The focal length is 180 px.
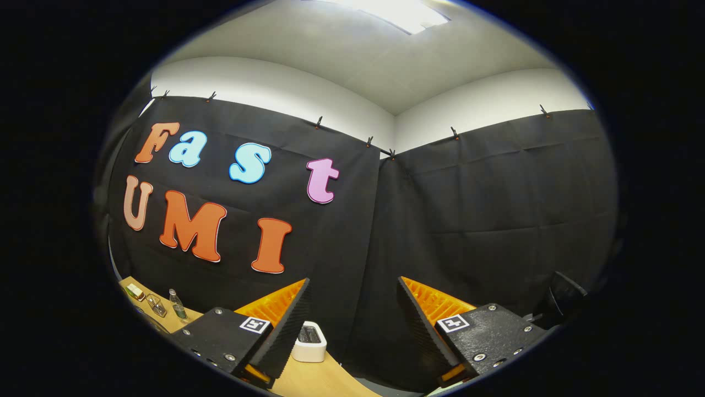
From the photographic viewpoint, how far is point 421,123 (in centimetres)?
223.6

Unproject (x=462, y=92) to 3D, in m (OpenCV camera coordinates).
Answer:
(1.497, -1.728, 1.634)

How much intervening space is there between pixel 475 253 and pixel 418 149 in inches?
34.91

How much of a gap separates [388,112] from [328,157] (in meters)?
2.365

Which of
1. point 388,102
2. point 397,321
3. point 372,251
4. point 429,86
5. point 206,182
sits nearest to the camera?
point 206,182

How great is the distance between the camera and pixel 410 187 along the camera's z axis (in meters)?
1.126

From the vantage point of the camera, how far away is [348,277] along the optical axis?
92.7cm

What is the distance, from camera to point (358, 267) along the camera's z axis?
98.3 cm

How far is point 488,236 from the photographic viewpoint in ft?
1.937

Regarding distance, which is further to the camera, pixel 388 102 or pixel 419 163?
pixel 388 102

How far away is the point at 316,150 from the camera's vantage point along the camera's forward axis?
101.4 centimetres

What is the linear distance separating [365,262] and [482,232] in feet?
2.267

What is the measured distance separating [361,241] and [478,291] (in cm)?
72.8

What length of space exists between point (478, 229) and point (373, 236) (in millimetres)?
671

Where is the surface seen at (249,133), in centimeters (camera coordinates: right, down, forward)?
(-57.4, -42.9, 77.9)

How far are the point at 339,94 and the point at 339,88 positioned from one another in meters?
0.170

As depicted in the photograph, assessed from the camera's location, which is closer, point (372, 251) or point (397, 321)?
point (397, 321)

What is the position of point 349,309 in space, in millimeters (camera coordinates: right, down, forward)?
(-26, 712, 873)

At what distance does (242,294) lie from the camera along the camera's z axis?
0.594m

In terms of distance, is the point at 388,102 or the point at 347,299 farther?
the point at 388,102

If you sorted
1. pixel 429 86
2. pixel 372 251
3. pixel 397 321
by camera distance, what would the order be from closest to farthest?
pixel 397 321 < pixel 372 251 < pixel 429 86

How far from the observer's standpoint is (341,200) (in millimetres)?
1031

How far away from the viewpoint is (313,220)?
0.895 m
